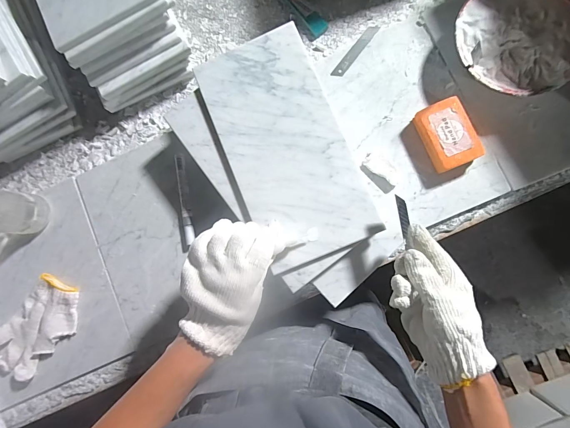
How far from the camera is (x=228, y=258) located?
0.315 metres

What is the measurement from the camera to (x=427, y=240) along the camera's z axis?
348 mm

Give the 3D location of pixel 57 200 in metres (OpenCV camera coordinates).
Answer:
(-0.384, -0.024, 0.523)

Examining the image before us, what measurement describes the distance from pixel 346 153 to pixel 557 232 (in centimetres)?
122.6

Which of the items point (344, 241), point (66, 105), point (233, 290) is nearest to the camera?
point (233, 290)

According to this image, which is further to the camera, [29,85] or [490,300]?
[490,300]

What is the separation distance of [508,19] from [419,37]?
113 millimetres

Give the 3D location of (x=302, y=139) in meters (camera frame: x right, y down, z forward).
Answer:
(0.023, -0.097, 0.404)

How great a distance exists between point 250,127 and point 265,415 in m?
0.324

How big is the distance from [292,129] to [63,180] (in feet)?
1.362

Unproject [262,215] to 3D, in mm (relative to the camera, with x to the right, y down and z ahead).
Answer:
(-29, 2, 397)

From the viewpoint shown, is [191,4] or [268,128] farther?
[191,4]

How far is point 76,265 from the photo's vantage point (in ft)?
1.664

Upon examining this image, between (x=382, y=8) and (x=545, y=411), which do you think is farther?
(x=545, y=411)

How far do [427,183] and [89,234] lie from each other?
0.541 m

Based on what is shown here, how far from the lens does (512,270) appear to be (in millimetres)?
1196

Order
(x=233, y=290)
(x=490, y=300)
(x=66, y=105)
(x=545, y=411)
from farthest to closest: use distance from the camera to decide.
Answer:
(x=490, y=300), (x=545, y=411), (x=66, y=105), (x=233, y=290)

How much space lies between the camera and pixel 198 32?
53.7 centimetres

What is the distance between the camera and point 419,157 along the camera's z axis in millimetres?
464

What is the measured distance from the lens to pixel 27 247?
52.0 centimetres

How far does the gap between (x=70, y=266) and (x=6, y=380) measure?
211 millimetres

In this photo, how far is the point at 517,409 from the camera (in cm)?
101.9

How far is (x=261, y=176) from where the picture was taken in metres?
0.404
